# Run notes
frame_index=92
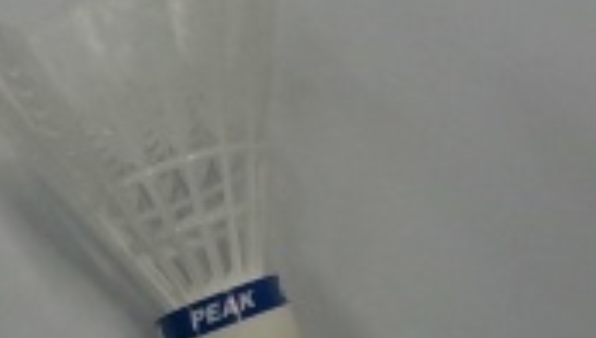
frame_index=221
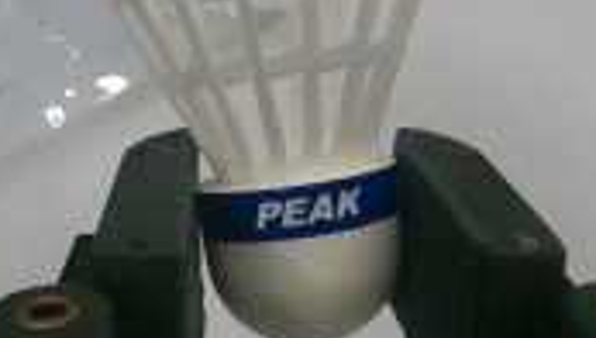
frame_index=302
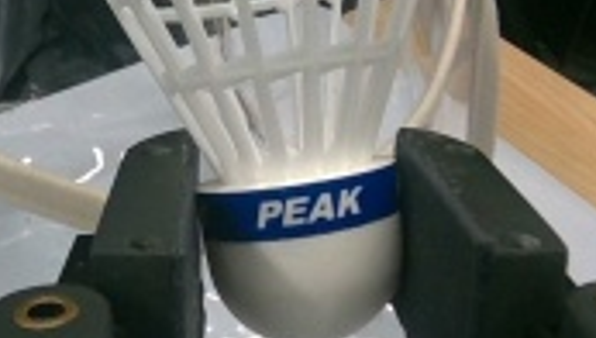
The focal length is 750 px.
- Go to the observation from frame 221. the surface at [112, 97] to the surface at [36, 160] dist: 4 cm
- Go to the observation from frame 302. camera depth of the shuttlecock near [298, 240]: 9 cm
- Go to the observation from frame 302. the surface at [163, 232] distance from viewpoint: 8 cm
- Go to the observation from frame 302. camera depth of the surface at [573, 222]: 42 cm
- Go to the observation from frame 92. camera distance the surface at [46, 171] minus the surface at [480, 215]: -4 cm
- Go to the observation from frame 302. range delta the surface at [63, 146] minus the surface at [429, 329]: 39 cm
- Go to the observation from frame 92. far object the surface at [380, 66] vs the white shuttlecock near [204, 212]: the surface at [380, 66]
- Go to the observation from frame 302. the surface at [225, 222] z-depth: 10 cm
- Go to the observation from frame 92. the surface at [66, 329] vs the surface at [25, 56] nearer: the surface at [25, 56]
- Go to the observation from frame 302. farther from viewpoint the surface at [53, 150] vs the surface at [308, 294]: the surface at [53, 150]
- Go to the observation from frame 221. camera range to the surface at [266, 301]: 10 cm
